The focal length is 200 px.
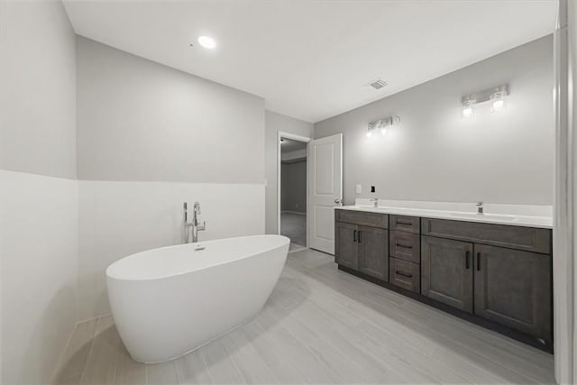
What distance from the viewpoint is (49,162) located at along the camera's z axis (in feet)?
3.84

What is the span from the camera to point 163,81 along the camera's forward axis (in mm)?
2041

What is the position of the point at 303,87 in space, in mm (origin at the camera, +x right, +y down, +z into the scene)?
(190, -1339, 2537)

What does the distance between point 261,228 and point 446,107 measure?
2.64 meters

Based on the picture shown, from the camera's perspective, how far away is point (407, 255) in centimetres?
202

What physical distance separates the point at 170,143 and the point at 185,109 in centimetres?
42

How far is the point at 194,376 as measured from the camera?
46.0 inches

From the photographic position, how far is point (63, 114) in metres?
1.39

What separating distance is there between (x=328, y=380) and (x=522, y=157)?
2420mm

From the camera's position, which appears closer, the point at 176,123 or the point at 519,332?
the point at 519,332

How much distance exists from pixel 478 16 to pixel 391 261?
7.18 ft

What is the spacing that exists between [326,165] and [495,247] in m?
2.33

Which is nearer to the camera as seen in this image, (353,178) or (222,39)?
(222,39)

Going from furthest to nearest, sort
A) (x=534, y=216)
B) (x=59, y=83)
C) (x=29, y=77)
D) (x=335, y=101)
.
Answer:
1. (x=335, y=101)
2. (x=534, y=216)
3. (x=59, y=83)
4. (x=29, y=77)

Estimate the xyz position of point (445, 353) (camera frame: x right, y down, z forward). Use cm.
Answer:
(106, 108, 133)

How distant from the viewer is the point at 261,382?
112 cm

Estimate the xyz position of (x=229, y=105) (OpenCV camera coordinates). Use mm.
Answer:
(-744, -1101, 2496)

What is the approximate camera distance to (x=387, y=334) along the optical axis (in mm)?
1508

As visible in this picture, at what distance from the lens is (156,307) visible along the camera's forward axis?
115cm

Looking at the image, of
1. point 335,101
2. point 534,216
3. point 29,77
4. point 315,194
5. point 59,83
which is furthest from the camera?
point 315,194

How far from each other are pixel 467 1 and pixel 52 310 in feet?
11.0

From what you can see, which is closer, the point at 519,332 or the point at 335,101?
the point at 519,332

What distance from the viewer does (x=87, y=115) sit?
169 centimetres
